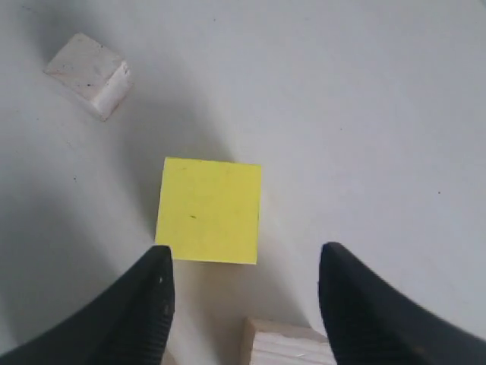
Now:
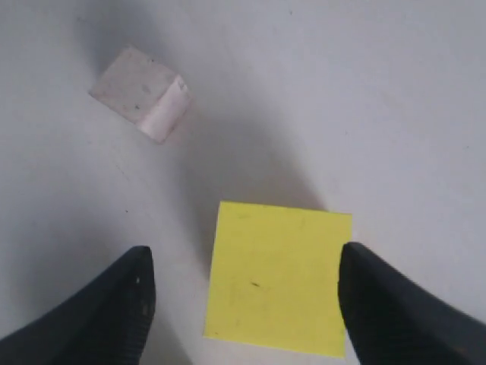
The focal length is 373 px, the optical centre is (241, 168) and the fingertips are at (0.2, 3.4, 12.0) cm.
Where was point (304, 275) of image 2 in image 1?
[229, 209]
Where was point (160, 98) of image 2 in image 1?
[109, 78]
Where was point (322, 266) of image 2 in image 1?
[241, 202]
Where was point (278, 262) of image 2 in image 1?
[210, 200]
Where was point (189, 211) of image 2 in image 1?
[131, 177]
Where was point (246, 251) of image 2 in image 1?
[186, 193]
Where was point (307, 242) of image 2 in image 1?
[231, 186]
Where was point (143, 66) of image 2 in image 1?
[94, 50]
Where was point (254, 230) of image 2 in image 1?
[193, 177]
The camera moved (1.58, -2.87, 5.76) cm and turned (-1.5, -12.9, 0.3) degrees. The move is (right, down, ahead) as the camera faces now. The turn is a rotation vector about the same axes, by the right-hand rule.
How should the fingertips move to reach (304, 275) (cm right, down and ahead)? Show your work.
Same point in image 1: (229, 209)
Lens distortion: small
With the camera's turn undone = (229, 209) rotated by (1.5, 12.9, -0.3) degrees = (314, 200)
Disparity in y = 200 − 275 = -75 px
Pixels from centre = 200 − 168 = 32 px
Depth = (focal length × move down − pixels from centre × move ahead) / disparity = (373 × (-2.87) − 32 × 5.76) / (-75) = (-1070.51 − 184.32) / (-75) = -1254.83 / (-75) = 16.7 cm
Right of the camera = (x − centre x) × depth / focal length = (304 − 241) × 16.7 / 373 = 2.8 cm
Down from the camera = (y − centre y) × depth / focal length = (275 − 168) × 16.7 / 373 = 4.8 cm
From the fingertips = (right, down, depth) − fingertips = (2.8, 4.8, 16.7) − (0.2, 3.4, 12.0) = (2.6, 1.4, 4.7) cm
Is that point where the fingertips would close? no
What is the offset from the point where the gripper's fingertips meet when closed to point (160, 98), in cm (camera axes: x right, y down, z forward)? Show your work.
Same point in image 1: (109, 78)
Lens distortion: small
With the camera's turn undone = (109, 78) rotated by (1.5, 12.9, -0.3) degrees = (197, 73)
Disparity in x = 197 − 160 = 37 px
Pixels from centre = 197 − 241 = -44 px
Depth = (focal length × move right − pixels from centre × move ahead) / disparity = (373 × 1.58 − (-44) × 5.76) / 37 = (589.34 − (-253.44)) / 37 = 842.78 / 37 = 22.8 cm
Right of the camera = (x − centre x) × depth / focal length = (160 − 241) × 22.8 / 373 = -5.0 cm
Down from the camera = (y − centre y) × depth / focal length = (98 − 168) × 22.8 / 373 = -4.3 cm
From the fingertips = (right, down, depth) − fingertips = (-5.0, -4.3, 22.8) − (0.2, 3.4, 12.0) = (-5.2, -7.7, 10.8) cm
Is that point where the fingertips would close? no
